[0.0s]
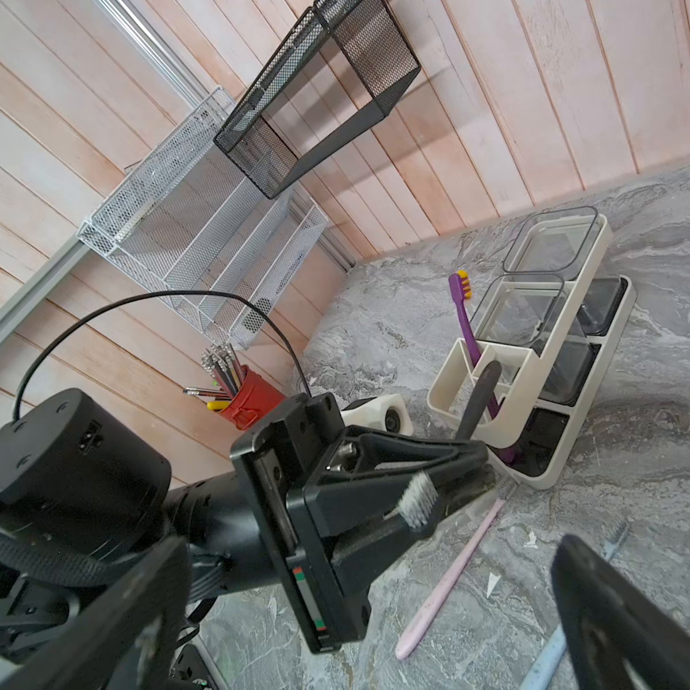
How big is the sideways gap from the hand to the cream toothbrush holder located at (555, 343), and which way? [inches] Estimate: 6 inches right.
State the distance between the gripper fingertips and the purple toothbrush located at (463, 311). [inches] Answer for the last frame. 11 inches.
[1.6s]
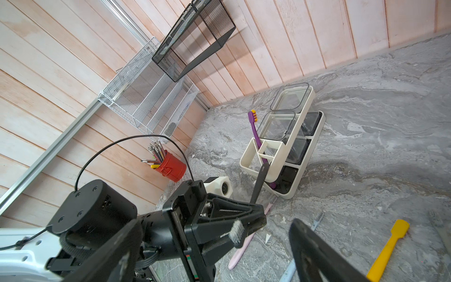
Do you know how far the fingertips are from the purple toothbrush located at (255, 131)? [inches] Approximately 11 inches.
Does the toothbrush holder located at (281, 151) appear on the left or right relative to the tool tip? Right, that's it.
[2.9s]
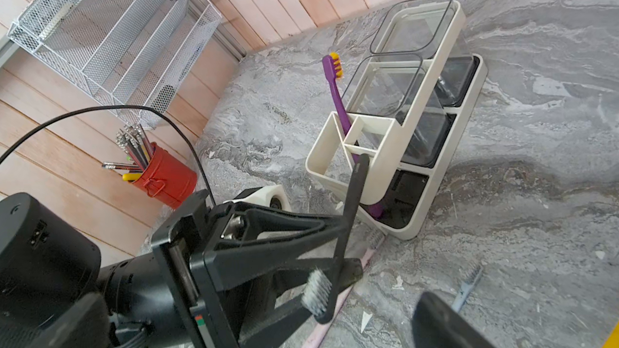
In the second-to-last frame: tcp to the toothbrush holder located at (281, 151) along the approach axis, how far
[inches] I'd say 8 inches.
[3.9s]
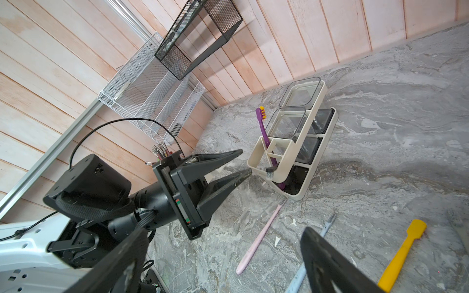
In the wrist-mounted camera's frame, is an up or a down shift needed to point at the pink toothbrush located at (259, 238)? That's a move down.
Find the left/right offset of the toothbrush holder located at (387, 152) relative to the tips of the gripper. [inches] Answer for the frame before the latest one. It's 5 inches right.
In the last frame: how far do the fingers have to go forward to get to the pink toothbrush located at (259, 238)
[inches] 7 inches more.
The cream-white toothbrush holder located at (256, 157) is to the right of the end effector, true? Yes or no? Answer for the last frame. yes
